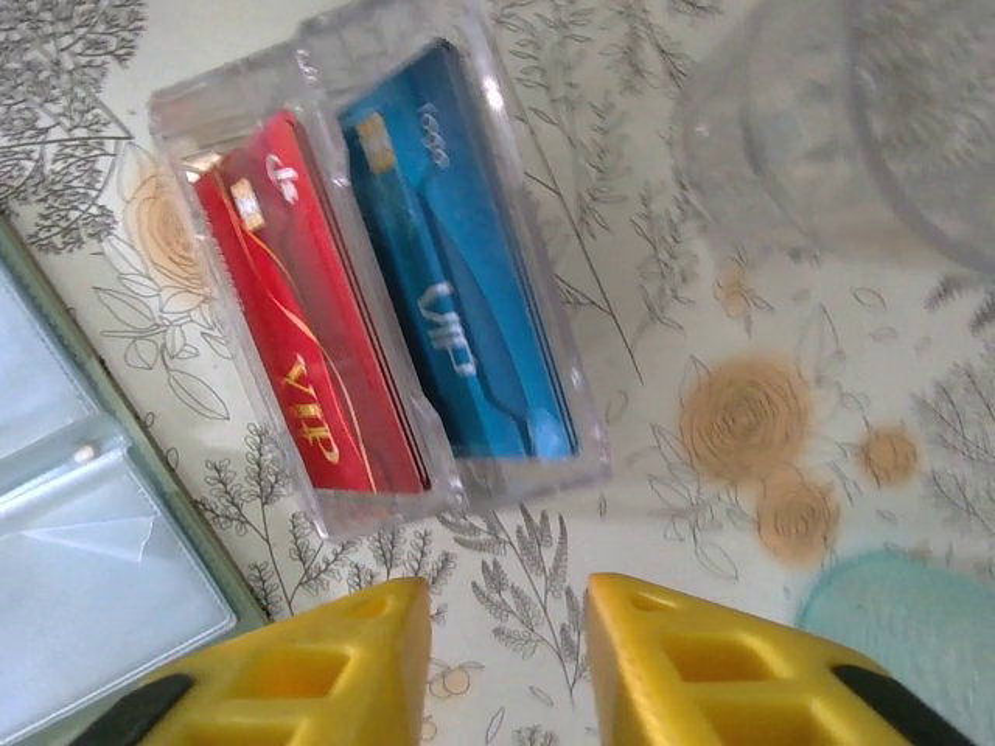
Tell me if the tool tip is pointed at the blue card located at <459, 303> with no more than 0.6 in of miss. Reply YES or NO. NO.
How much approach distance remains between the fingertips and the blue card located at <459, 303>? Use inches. Roughly 2 in.
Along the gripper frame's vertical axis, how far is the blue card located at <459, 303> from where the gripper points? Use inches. 1 in up.
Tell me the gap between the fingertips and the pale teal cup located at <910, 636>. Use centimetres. Roughly 14 cm.
